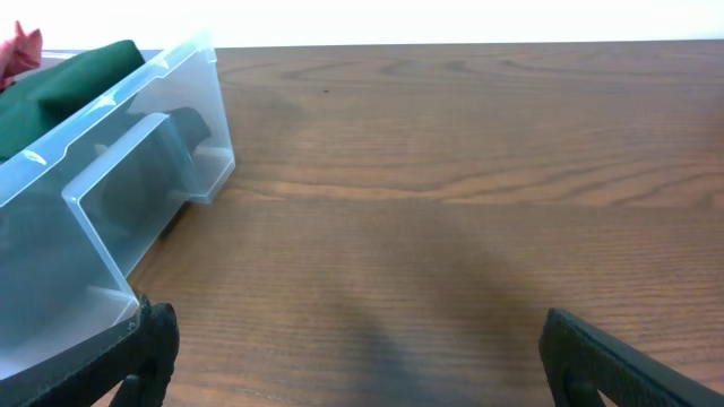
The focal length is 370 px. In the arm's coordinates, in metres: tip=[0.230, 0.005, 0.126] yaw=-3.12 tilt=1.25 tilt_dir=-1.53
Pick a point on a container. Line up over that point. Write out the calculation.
Container: at (102, 193)
Going straight down, the gripper lands: below the image
Error right in the image ≈ -0.169 m
Error up in the image ≈ 0.127 m
Image right, in the arm's axes = (cos(yaw), sin(yaw)) = (cos(-3.12), sin(-3.12)) = (-1.000, -0.022)
Image up, in the arm's axes = (-sin(yaw), cos(yaw)) = (0.022, -1.000)
Move = error right × image right + error up × image up = -0.169 × (-1.000, -0.022) + 0.127 × (0.022, -1.000) = (0.172, -0.123) m
New position = tip + move = (0.230, 0.005) + (0.172, -0.123) = (0.402, -0.118) m
Distance to move = √(0.172² + (-0.123)²) = 0.211 m
Already lined up (within 0.02 m)? 0.211 ≥ 0.02, so no
